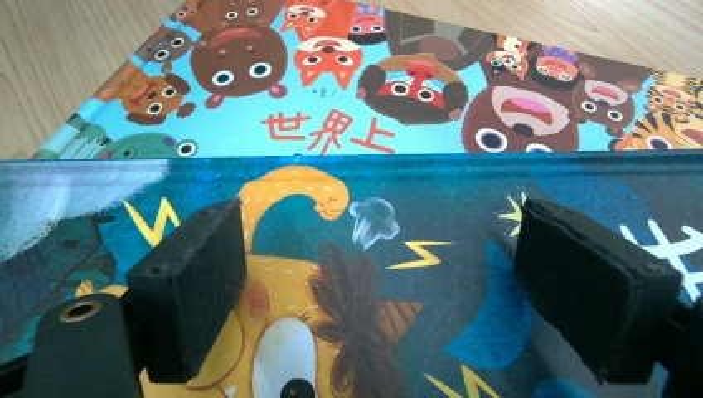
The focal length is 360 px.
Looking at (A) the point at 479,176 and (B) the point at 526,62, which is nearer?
(A) the point at 479,176

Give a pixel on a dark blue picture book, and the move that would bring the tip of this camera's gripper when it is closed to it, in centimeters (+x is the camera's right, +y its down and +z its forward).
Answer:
[373, 216], offset (-0.2, -0.1, -0.2)

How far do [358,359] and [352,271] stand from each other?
0.023m

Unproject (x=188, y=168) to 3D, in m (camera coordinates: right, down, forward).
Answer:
(-0.054, -0.010, 0.120)

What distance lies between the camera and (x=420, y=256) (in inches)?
4.12

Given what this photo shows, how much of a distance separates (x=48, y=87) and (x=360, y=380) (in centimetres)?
20.3

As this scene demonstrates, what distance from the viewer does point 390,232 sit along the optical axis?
0.108 metres

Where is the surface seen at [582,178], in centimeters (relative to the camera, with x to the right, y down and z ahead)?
(7.6, -0.7, 11.8)

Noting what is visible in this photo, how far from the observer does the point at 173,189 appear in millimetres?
116

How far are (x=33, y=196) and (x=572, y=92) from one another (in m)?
0.201

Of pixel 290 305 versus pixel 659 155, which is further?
pixel 659 155

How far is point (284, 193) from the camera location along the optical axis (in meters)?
0.115

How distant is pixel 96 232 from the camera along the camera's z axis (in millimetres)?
108

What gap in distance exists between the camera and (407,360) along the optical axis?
0.298 feet

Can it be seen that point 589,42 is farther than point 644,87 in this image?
Yes

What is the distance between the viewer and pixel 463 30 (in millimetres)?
167

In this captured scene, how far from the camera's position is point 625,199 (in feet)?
0.373

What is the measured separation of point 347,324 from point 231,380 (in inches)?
1.25
